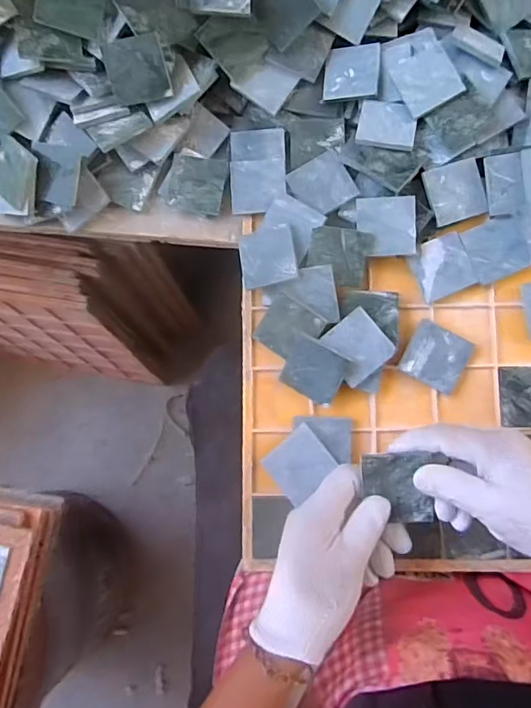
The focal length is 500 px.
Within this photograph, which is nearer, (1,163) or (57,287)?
(1,163)

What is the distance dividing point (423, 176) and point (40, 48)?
33.9cm

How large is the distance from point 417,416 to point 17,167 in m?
0.41

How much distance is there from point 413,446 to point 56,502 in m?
0.40

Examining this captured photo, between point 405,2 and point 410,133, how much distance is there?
12.2cm

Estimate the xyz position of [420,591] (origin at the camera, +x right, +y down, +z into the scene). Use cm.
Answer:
(12.5, 18.7, 40.7)

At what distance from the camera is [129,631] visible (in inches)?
35.23

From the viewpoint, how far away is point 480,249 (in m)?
0.41

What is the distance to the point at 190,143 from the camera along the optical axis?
0.46 metres

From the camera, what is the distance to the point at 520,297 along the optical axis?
405 millimetres

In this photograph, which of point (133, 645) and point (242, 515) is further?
point (133, 645)

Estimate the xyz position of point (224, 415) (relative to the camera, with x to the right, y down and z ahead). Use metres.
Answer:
(-0.034, 0.053, 0.465)

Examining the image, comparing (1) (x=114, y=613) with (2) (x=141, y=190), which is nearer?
(2) (x=141, y=190)

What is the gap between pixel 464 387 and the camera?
0.42 m

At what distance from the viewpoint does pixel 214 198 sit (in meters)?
0.45

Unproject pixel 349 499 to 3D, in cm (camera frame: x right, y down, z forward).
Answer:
(6.0, 9.8, 35.1)

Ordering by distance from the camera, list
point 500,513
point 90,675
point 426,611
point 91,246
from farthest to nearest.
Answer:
point 90,675
point 91,246
point 426,611
point 500,513

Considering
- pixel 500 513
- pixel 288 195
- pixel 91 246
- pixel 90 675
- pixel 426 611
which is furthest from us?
pixel 90 675

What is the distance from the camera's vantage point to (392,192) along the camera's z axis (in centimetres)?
40.3

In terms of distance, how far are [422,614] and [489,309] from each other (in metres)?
0.24

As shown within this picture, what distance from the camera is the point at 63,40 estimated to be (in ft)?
1.36

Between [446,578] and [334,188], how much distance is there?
0.34m

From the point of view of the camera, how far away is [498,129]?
39.5 cm
